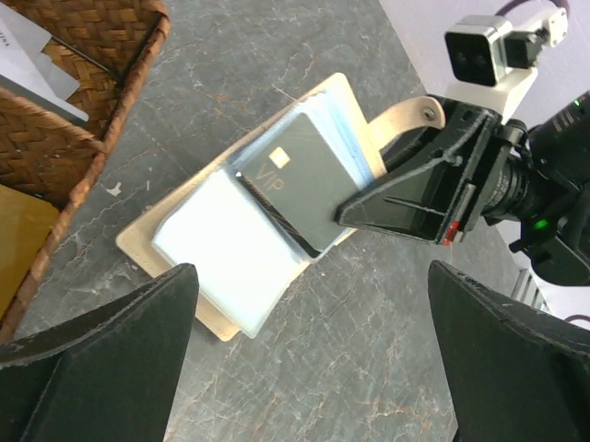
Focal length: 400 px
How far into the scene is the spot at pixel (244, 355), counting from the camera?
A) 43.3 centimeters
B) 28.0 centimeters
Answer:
B) 28.0 centimeters
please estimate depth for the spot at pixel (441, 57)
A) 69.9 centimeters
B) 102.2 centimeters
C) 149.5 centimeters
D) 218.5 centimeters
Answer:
A) 69.9 centimeters
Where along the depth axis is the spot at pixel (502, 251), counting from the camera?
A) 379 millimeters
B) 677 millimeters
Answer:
B) 677 millimeters
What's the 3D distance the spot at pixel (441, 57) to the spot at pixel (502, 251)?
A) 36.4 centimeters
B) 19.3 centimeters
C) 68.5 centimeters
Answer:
A) 36.4 centimeters
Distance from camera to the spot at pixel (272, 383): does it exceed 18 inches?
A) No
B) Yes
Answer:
A) No
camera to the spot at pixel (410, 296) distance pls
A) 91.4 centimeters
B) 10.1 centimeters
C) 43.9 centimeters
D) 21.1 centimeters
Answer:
C) 43.9 centimeters
